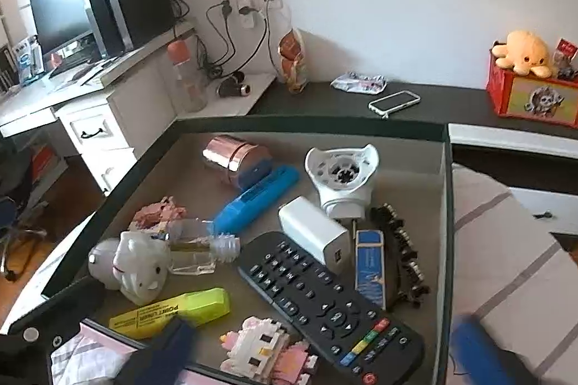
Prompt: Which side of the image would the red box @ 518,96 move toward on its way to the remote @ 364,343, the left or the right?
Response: Left.

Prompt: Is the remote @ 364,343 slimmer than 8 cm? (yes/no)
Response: Yes.

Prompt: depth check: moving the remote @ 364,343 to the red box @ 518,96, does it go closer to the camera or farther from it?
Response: Farther.

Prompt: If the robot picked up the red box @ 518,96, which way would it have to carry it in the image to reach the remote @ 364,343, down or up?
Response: Down.

